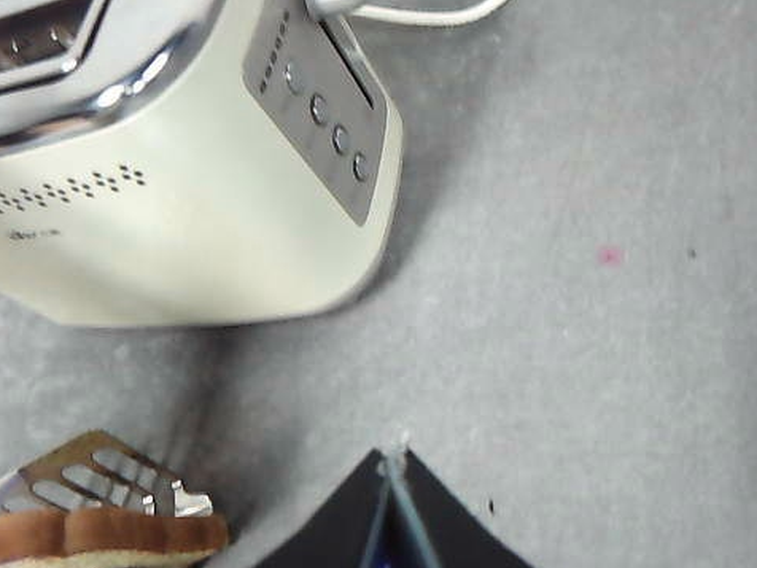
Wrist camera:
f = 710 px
**Would you need to subtract from the toaster at 131,134's x-coordinate to reach the centre's x?**
no

**If the button at 339,136 were turned to face the toaster at 131,134, would it be facing to the left or right in the photo?**
left

